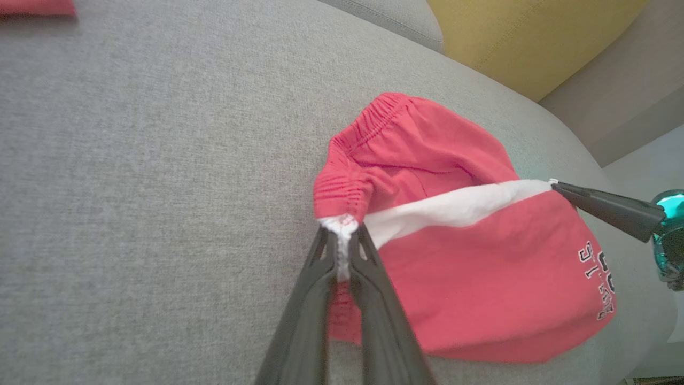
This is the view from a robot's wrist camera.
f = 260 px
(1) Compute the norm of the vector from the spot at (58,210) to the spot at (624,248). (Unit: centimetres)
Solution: 56.8 cm.
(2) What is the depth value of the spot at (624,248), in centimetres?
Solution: 34.3 cm.
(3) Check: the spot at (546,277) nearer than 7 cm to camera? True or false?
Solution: False.
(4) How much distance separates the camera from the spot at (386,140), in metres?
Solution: 0.169 m.
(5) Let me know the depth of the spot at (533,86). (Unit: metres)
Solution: 0.646 m.
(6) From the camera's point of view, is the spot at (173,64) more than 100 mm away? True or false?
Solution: True.
